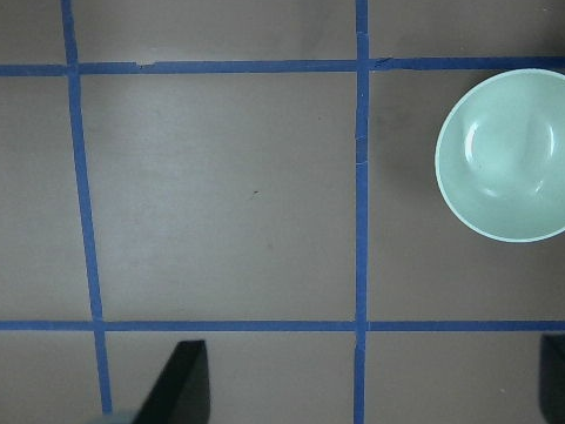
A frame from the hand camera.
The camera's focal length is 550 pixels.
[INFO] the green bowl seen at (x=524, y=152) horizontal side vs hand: Right
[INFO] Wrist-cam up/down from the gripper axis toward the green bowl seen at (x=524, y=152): Up
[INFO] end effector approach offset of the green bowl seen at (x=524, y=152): 30.5 cm
